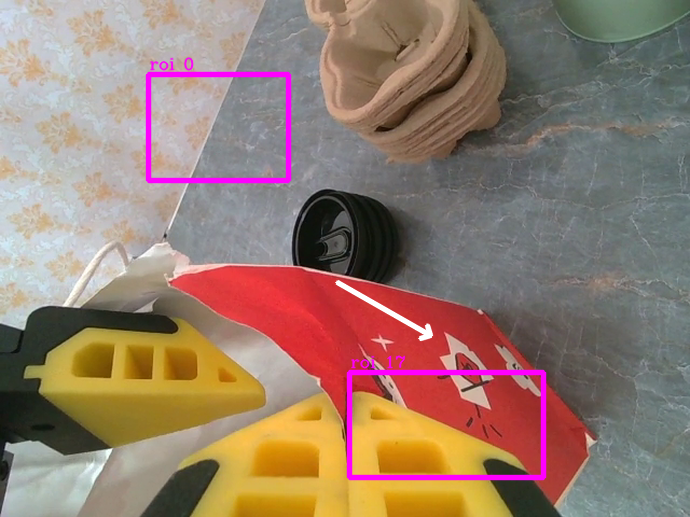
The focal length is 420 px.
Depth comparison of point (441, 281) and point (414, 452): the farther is point (441, 281).
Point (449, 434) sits 7.1 centimeters from the camera.
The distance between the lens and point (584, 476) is 25.9 centimeters.
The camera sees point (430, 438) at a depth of 7.0 centimeters.
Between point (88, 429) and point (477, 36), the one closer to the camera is point (88, 429).
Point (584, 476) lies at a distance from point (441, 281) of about 15.9 centimeters.
